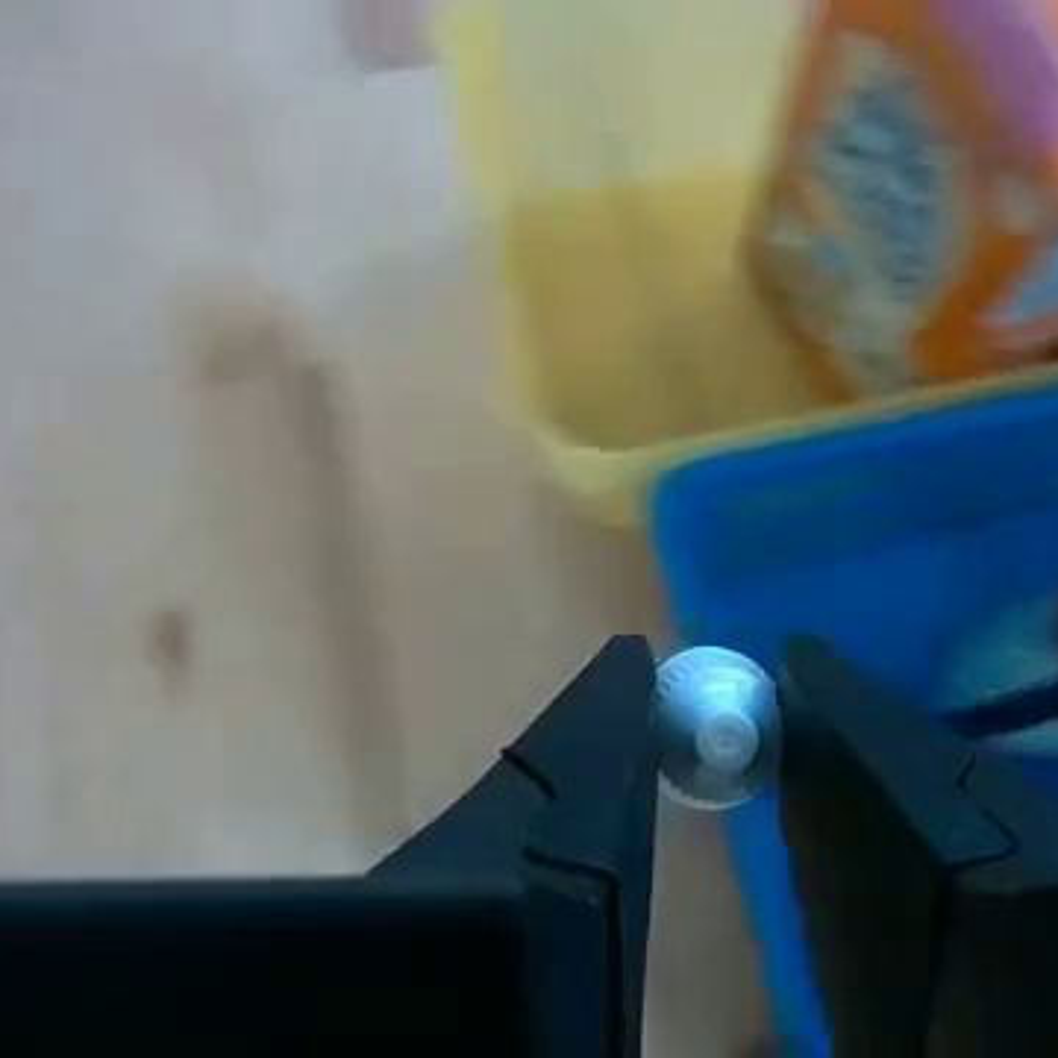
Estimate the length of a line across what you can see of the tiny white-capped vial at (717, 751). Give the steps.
Actual size: about 1.6 cm
Endpoints: (717, 648), (717, 809)
Apparent size = 809 - 648 = 161 px
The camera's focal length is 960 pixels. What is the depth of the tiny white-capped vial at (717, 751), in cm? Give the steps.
Distance = focal length * actual size / apparent size = 960 * 1.6 / 161 = 9.5 cm
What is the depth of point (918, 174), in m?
0.18
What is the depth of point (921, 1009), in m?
0.06
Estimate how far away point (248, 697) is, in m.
0.23
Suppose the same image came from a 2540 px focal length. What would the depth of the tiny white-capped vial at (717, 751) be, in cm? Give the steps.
Distance = focal length * actual size / apparent size = 2540 * 1.6 / 161 = 25.2 cm
